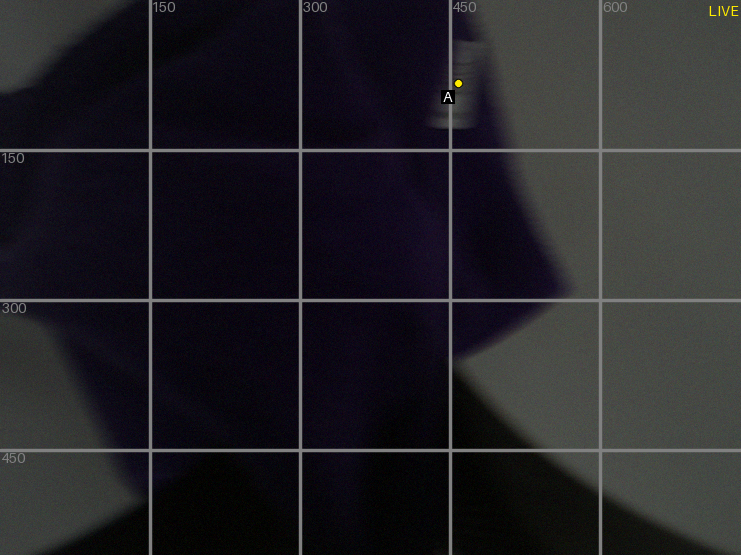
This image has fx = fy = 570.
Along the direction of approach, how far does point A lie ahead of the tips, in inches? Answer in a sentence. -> The remaining forward travel before the fingers are even with point A is 3.3 in.
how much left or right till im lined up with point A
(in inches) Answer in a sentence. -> Measured left/right from the fingertips, point A sits 1.2 in right.
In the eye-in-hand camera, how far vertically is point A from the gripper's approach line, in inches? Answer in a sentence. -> In the gripper frame, the vertical correction needed to align with point A is 2.3 in up.
